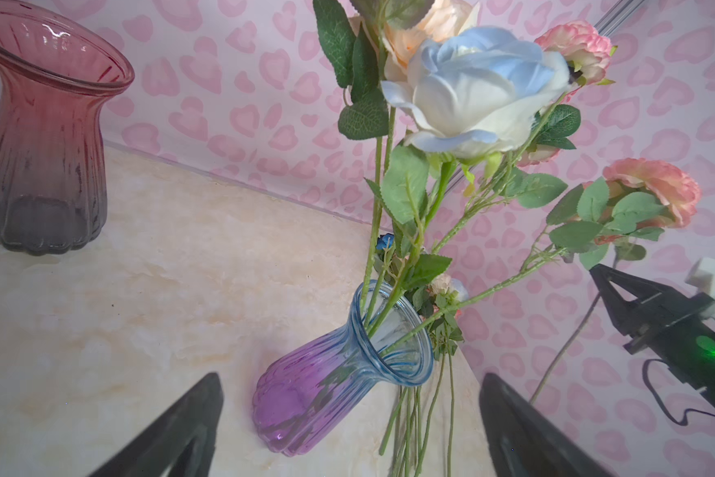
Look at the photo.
If the peach-pink flower seen at 574,37 is the target, which direction of camera turn would worsen the aim, left or right?

Left

Which of right or left would make the claim 'the vase seen at 39,187 isn't on the gripper's ___' a lie, judging by the camera view?

Left

In standard pixel coordinates, does the vase seen at 39,187 have a larger x-coordinate than the peach-pink flower seen at 574,37?

No

